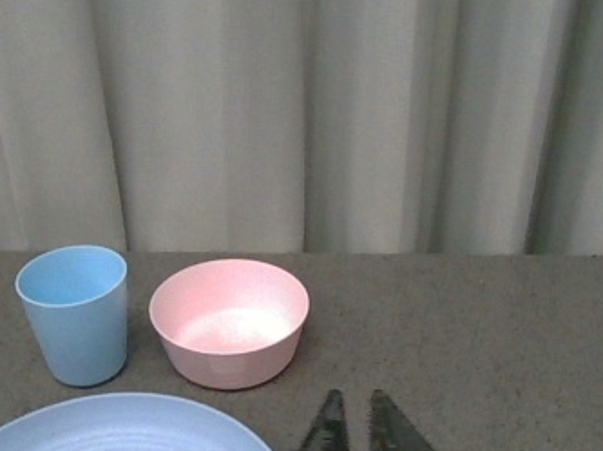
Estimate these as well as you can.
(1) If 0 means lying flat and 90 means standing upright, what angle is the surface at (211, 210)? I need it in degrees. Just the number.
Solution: 86
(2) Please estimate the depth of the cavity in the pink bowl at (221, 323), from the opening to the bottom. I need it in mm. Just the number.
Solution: 43
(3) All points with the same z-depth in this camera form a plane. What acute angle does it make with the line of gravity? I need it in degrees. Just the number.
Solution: 29
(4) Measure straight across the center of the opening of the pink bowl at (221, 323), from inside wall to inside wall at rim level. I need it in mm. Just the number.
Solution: 120
